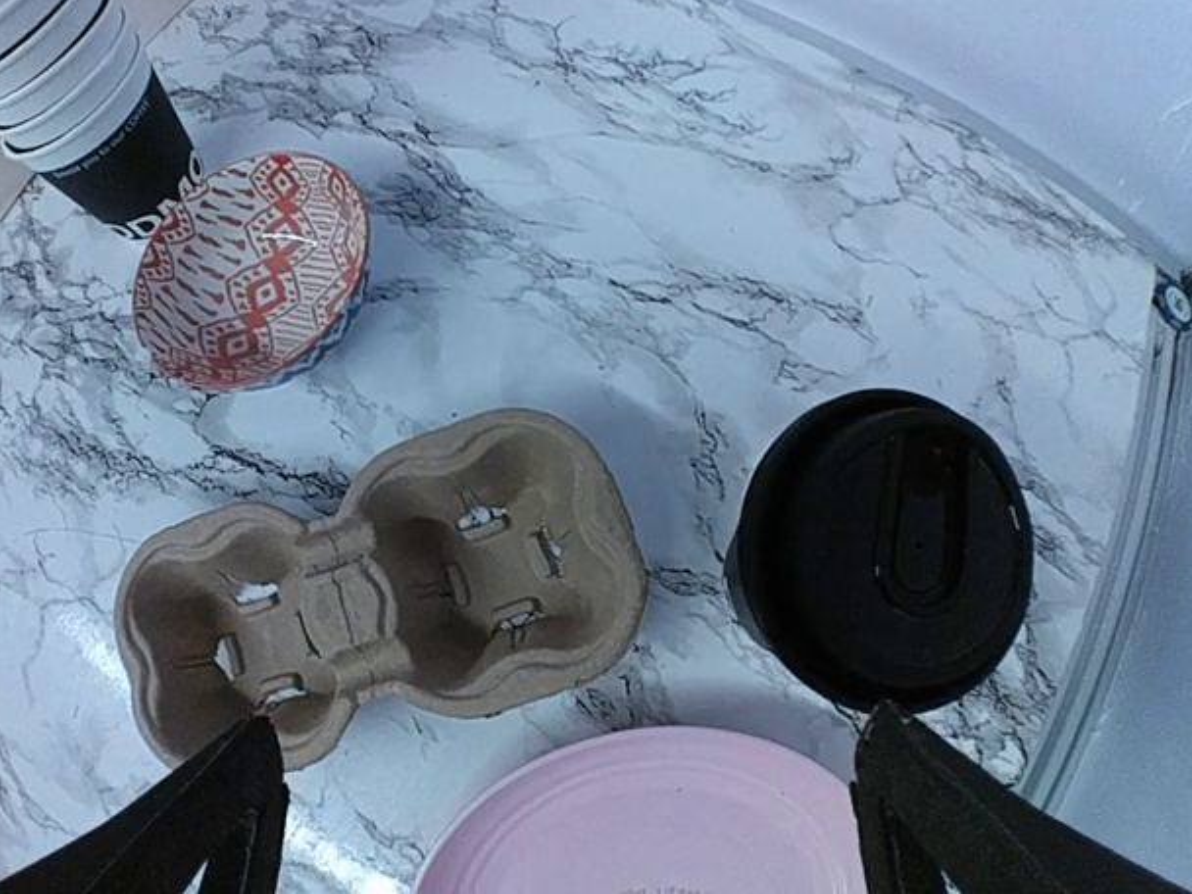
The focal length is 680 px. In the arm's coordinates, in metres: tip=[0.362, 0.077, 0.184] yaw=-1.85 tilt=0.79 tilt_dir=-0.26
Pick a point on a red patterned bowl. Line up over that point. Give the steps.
Red patterned bowl: at (251, 277)
Where the gripper would land: (575, 690)
Gap right in the image ≈ -0.160 m
Gap up in the image ≈ 0.188 m
Image right, in the arm's axes = (cos(yaw), sin(yaw)) = (cos(-1.85), sin(-1.85)) = (-0.276, -0.961)
Image up, in the arm's axes = (-sin(yaw), cos(yaw)) = (0.961, -0.276)
Move = gap right · image right + gap up · image up = -0.160 · (-0.276, -0.961) + 0.188 · (0.961, -0.276) = (0.225, 0.102) m
New position = tip + move = (0.362, 0.077) + (0.225, 0.102) = (0.587, 0.179) m
Distance to move = √(0.225² + 0.102²) = 0.247 m
Lined up already (within 0.02 m)? 0.247 ≥ 0.02, so no
